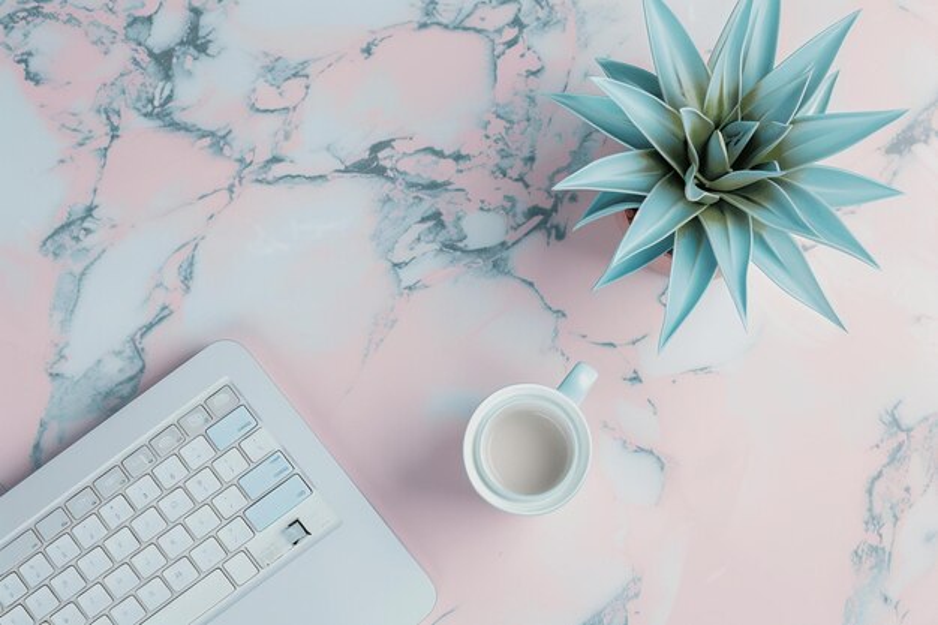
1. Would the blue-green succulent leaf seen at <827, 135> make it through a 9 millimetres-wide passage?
No.
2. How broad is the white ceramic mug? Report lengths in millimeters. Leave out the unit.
74
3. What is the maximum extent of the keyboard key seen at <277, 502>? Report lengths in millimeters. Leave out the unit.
39
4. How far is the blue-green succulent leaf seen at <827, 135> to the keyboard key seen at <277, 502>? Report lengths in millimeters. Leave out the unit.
376
